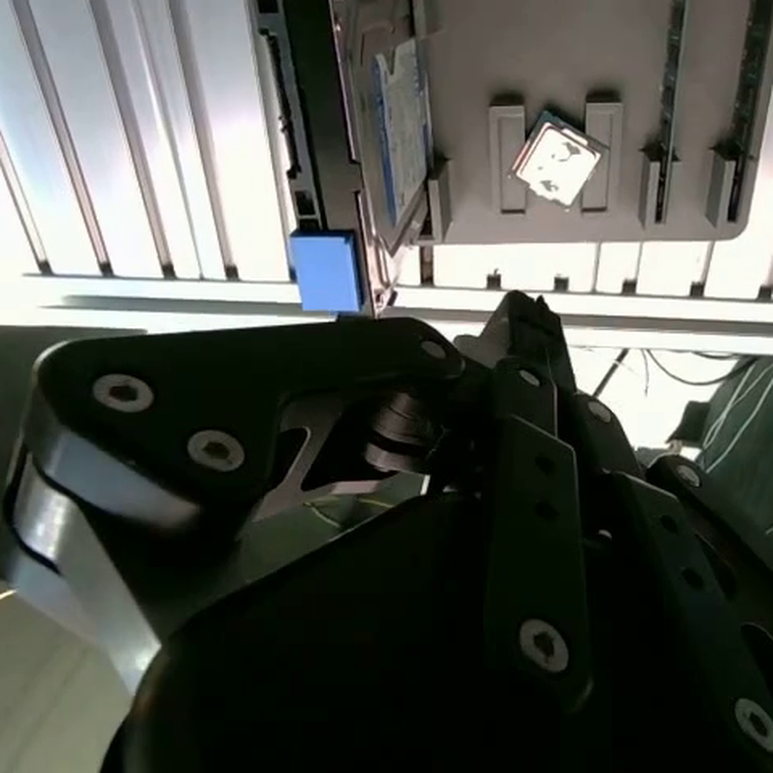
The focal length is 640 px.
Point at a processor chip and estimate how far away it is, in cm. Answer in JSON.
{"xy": [556, 161], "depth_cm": 32.1}
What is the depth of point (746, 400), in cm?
142.0
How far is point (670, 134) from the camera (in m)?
0.30
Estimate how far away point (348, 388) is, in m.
0.10
